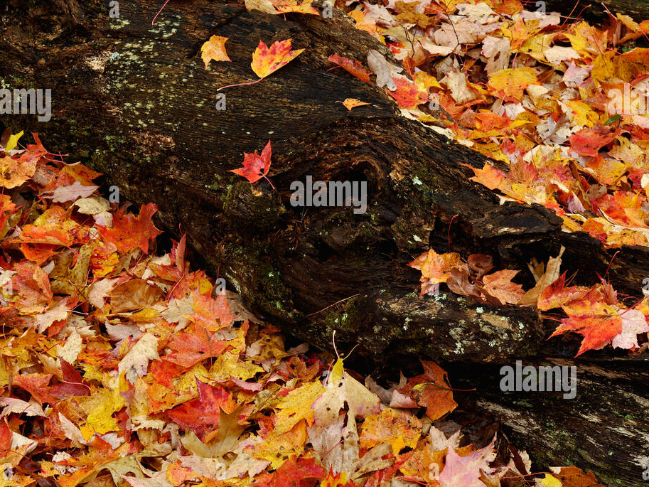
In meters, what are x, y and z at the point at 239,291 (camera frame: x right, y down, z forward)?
(-0.37, 0.21, 2.68)

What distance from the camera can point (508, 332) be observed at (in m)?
2.10

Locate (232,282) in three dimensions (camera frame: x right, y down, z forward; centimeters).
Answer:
(-40, 17, 268)

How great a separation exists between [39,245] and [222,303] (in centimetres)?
93

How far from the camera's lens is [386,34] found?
3.95 meters

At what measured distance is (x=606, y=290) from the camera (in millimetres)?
2209

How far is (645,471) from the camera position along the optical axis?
2114 millimetres

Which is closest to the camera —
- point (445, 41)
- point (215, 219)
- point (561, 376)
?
point (561, 376)

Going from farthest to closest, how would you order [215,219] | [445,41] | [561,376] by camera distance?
[445,41] → [215,219] → [561,376]

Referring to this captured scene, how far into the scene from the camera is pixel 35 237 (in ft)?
9.08

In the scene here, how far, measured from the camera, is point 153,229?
2832mm

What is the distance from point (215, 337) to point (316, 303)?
503 millimetres

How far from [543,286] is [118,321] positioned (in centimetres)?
176

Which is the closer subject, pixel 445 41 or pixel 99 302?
pixel 99 302

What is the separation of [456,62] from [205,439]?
2.79 meters

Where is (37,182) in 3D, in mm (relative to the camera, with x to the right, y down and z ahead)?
(-1381, -295, 2965)

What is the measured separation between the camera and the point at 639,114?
3.70m

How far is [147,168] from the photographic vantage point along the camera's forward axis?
8.97 ft

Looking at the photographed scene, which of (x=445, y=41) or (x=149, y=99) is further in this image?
(x=445, y=41)

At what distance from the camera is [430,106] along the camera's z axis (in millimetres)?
3129

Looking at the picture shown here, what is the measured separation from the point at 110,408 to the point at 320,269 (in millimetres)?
983

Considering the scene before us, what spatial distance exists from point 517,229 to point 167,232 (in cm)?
157
